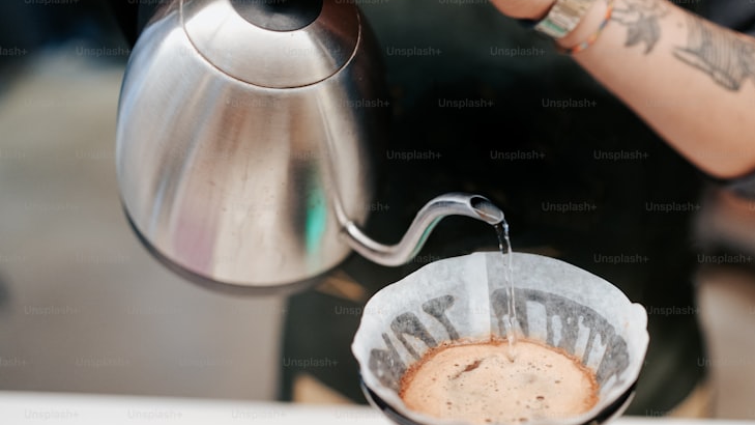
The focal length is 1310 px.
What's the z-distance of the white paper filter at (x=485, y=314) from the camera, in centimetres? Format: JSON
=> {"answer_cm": 58.6}
